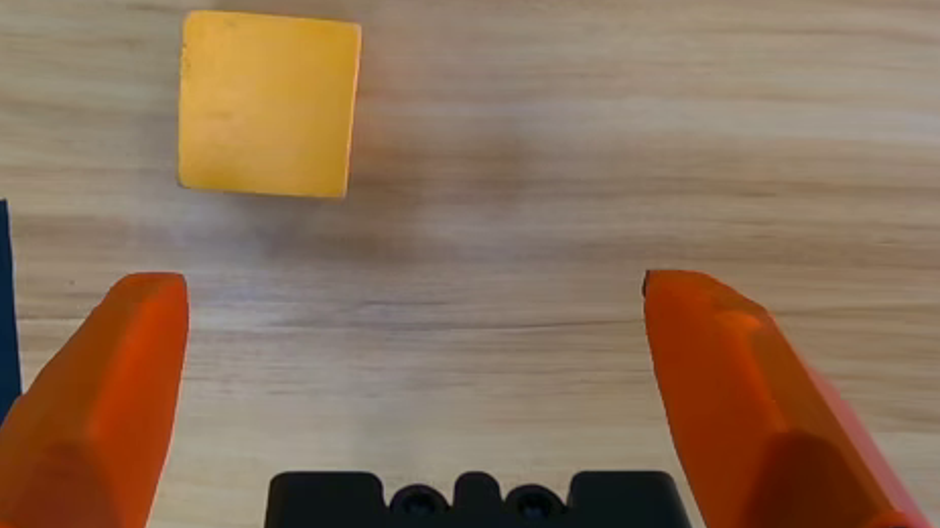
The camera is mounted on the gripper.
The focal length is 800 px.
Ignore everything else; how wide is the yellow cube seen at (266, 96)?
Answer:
About 3.7 centimetres
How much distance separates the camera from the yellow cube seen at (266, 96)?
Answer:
About 17.5 centimetres
